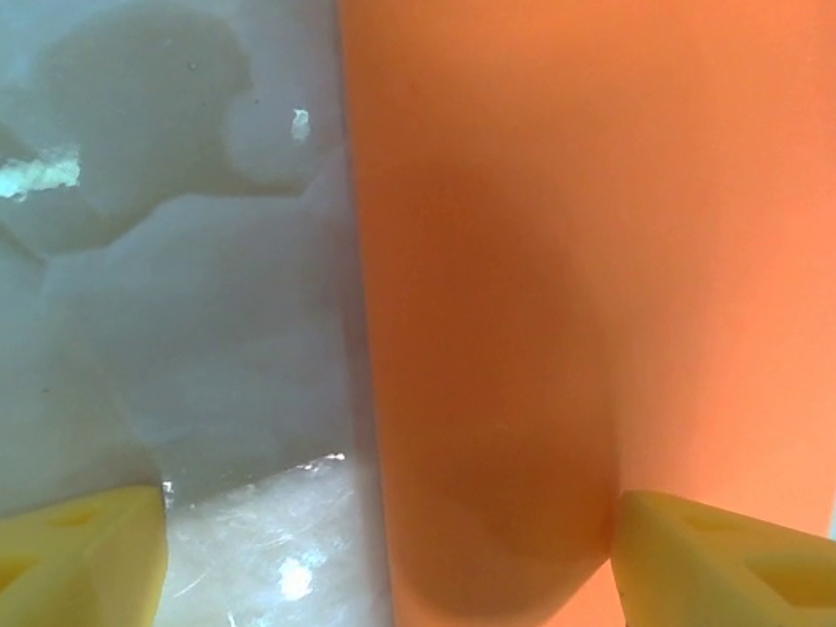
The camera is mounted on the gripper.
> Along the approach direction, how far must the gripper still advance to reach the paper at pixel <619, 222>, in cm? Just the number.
2.5
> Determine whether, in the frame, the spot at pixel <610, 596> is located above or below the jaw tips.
below
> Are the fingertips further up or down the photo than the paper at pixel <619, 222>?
down
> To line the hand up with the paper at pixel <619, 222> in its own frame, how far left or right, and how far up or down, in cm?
3.6 to the right; 3.8 up
